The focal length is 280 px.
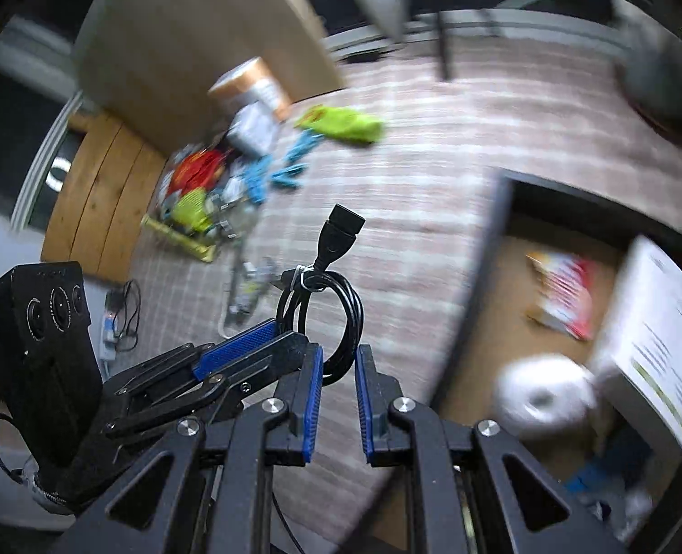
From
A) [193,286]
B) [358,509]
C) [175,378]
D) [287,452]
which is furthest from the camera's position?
[193,286]

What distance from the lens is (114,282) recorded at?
0.55 metres

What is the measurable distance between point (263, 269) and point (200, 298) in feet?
0.43

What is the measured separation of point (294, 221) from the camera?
31.5cm

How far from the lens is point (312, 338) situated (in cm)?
26.5

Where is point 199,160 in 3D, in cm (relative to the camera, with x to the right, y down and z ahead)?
(-23.7, -19.7, 39.7)

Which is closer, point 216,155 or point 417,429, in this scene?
point 417,429

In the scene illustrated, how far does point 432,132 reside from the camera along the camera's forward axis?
0.26 metres

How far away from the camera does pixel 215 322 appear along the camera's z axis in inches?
13.44

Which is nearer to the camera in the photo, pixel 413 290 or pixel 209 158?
pixel 413 290

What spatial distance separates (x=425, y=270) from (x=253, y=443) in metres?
0.20

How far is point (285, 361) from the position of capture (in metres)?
0.13

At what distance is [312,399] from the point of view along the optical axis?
0.08 metres

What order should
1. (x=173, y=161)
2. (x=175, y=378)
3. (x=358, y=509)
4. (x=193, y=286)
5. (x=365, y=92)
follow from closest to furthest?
(x=175, y=378) < (x=358, y=509) < (x=365, y=92) < (x=193, y=286) < (x=173, y=161)

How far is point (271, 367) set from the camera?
128 mm

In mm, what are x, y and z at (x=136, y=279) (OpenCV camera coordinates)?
(-478, 6, 527)

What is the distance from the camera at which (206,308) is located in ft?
1.18

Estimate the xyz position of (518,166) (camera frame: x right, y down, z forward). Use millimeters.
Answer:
(165, -102, 206)

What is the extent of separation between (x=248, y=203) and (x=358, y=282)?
0.21 m

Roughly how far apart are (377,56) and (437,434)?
469mm

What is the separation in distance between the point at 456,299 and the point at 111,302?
2.448 feet

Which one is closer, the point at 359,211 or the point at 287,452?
the point at 287,452

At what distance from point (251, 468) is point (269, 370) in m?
0.08
